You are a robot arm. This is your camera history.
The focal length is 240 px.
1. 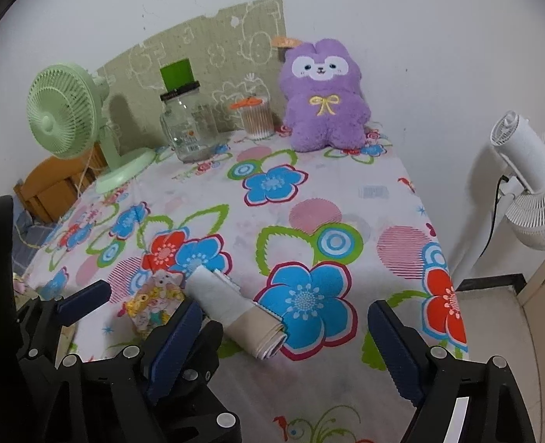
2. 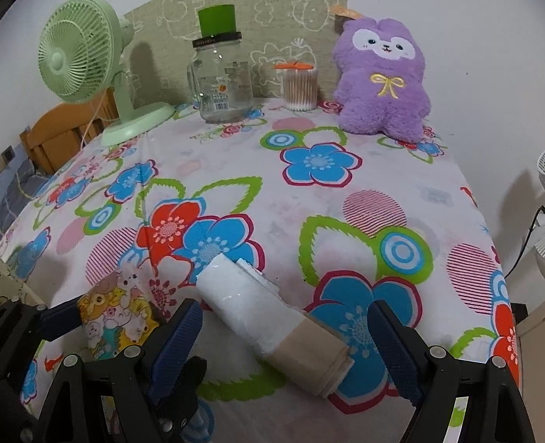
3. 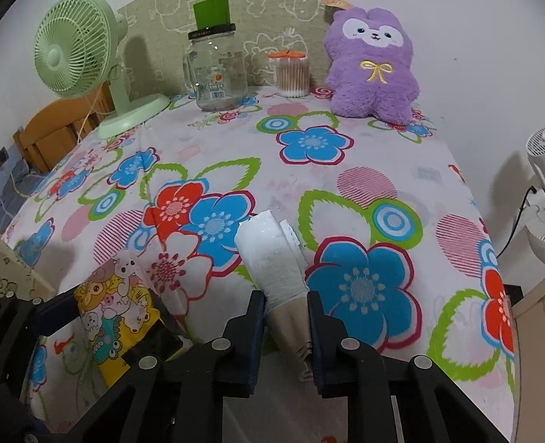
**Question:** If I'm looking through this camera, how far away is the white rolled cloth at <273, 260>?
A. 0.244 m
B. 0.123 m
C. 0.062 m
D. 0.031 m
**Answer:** B

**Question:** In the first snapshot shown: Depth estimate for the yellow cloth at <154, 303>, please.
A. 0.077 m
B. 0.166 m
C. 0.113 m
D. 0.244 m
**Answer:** B

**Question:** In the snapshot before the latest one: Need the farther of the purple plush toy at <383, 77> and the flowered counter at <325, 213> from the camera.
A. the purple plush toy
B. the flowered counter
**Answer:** A

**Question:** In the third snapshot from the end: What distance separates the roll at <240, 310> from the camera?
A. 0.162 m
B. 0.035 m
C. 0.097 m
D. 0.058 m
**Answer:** A

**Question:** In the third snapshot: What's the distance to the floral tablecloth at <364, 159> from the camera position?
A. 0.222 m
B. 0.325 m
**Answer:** A

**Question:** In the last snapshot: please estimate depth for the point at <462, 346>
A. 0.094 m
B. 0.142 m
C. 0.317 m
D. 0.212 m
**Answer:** A

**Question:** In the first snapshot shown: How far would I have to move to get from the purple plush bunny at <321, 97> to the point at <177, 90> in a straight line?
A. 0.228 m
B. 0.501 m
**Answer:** A

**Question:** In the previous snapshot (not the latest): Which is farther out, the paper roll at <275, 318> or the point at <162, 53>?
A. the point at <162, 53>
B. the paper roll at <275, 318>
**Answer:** A

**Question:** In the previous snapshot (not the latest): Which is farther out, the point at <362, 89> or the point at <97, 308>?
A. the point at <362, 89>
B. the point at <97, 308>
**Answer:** A

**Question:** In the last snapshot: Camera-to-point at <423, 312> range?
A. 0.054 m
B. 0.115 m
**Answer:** B

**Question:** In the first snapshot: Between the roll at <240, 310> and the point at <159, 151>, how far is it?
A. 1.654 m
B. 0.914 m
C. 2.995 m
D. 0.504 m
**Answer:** D

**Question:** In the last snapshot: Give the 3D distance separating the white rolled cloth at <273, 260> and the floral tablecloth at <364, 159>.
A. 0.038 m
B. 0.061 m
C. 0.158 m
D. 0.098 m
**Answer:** C

